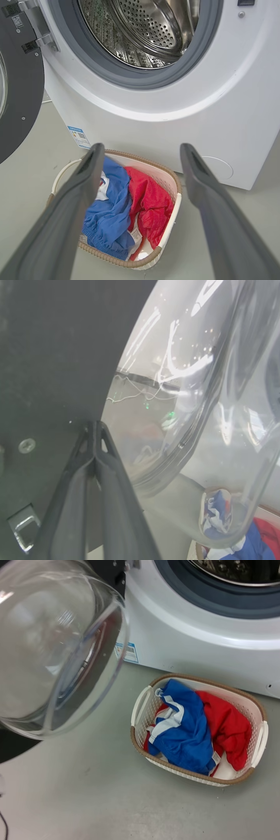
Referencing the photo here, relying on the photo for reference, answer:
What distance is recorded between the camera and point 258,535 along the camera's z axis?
0.510 metres

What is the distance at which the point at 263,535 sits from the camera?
51.1cm

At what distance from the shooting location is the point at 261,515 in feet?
1.715

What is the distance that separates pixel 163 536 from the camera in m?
0.549
